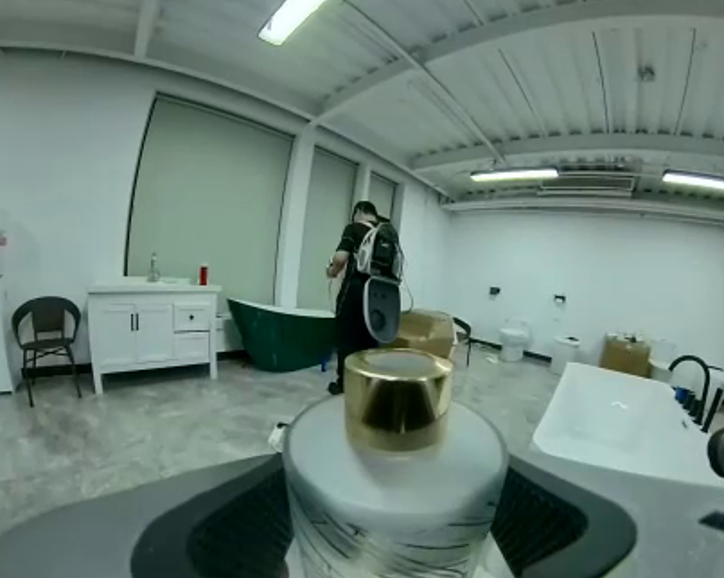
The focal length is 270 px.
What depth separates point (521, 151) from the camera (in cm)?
283.4

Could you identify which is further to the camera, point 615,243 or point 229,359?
point 615,243

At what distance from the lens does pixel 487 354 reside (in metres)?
4.03

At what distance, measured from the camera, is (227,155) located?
8.753ft

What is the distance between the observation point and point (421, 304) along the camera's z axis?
16.192ft

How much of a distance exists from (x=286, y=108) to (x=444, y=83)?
164.9cm

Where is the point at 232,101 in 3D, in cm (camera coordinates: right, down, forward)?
(-137.5, -198.4, 252.3)

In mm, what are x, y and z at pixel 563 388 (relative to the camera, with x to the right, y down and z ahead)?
(1053, 505, 1135)

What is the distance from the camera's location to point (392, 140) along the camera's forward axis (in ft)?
11.82

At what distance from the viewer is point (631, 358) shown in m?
2.37

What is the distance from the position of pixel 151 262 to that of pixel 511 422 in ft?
10.82

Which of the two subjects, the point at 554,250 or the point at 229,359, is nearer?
the point at 229,359

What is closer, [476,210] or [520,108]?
[520,108]

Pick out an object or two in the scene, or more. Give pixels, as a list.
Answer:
- bottle (399, 507)

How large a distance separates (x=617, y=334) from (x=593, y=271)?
103.4 cm

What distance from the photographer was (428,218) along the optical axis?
15.881ft

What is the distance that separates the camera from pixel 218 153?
8.525 feet

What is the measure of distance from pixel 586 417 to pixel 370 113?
12.089 feet
